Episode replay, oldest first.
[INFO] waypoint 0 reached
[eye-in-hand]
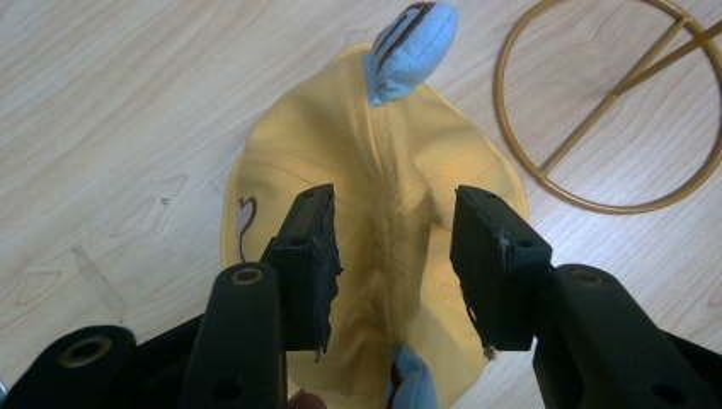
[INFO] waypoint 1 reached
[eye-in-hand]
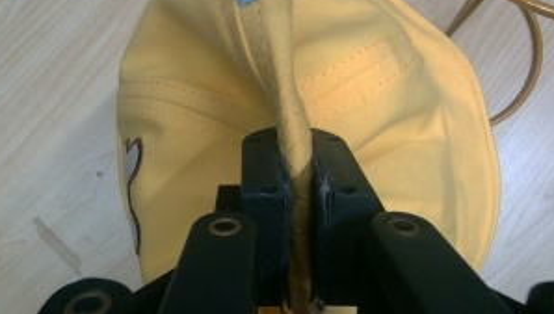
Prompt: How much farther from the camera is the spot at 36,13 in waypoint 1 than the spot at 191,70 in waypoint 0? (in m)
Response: 0.094 m.

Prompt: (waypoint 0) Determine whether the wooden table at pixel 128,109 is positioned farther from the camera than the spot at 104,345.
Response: Yes.

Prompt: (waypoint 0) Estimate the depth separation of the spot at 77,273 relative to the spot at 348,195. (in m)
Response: Roughly 0.099 m.

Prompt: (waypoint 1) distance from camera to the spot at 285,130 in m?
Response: Roughly 0.097 m.

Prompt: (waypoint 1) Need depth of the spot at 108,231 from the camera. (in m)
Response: Roughly 0.318 m.

